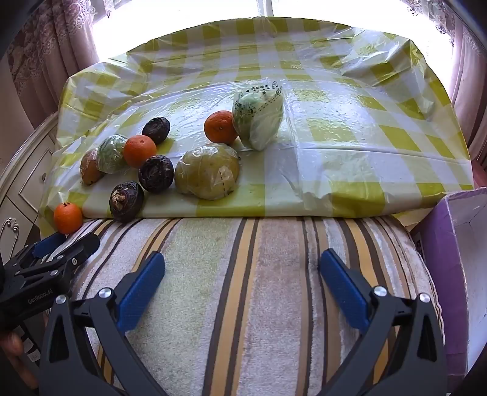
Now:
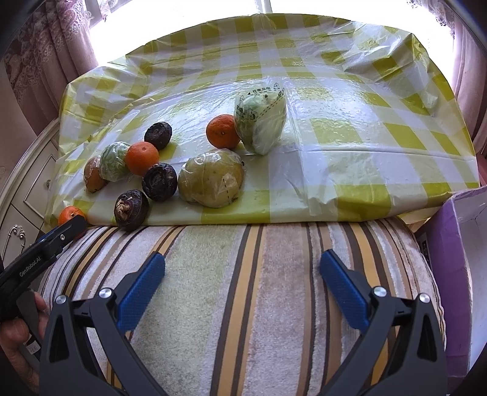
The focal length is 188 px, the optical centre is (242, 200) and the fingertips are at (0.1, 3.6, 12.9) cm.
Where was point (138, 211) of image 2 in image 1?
[133, 202]
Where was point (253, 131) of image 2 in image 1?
[250, 126]
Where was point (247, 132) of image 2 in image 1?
[245, 127]
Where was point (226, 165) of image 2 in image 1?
[223, 158]
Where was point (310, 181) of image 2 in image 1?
[306, 177]
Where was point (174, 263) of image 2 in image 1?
[169, 257]
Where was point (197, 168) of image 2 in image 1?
[194, 160]
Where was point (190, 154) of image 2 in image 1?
[187, 148]
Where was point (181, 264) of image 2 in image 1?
[176, 258]
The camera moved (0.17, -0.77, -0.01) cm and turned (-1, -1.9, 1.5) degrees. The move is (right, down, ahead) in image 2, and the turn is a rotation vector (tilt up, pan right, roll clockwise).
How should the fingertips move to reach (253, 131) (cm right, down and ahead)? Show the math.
Match in image 1: (250, 126)
Lens distortion: small
With the camera's turn undone = (250, 126) rotated by (1, 1.9, -1.5) degrees = (254, 122)
Parallax in y = 122 − 131 = -9 px, too small to triangulate
Depth ≈ 15.0 cm
Right of the camera ≈ 0.9 cm
Down from the camera ≈ -5.8 cm
From the fingertips = (right, down, depth) − fingertips = (0.9, -5.8, 15.0) − (0.1, 3.6, 12.9) = (0.8, -9.4, 2.1) cm
Between the fingers? no
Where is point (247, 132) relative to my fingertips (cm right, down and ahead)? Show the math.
Match in image 1: (245, 127)
Lens distortion: small
With the camera's turn undone = (245, 127) rotated by (1, 1.9, -1.5) degrees = (249, 123)
Parallax in y = 123 − 132 = -9 px, too small to triangulate
Depth ≈ 15.2 cm
Right of the camera ≈ 0.4 cm
Down from the camera ≈ -5.8 cm
From the fingertips = (right, down, depth) − fingertips = (0.4, -5.8, 15.2) − (0.1, 3.6, 12.9) = (0.3, -9.4, 2.3) cm
Between the fingers? no
